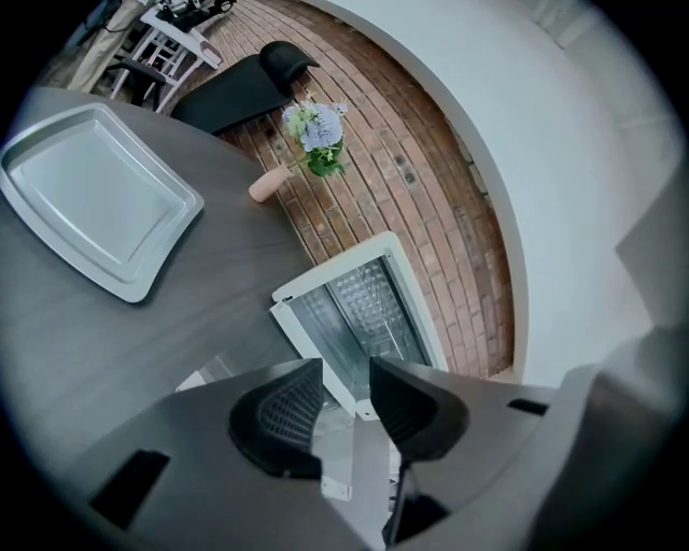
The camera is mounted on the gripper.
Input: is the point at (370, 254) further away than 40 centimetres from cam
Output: nope
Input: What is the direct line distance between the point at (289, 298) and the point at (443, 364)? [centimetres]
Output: Somewhere around 33.4 centimetres.
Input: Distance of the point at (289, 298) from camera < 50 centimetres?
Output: yep
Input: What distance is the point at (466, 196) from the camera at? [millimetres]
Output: I'd say 463 millimetres.
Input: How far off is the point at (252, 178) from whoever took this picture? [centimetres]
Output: Roughly 43.0 centimetres.
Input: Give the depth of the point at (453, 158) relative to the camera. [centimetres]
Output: Maybe 43.4 centimetres.
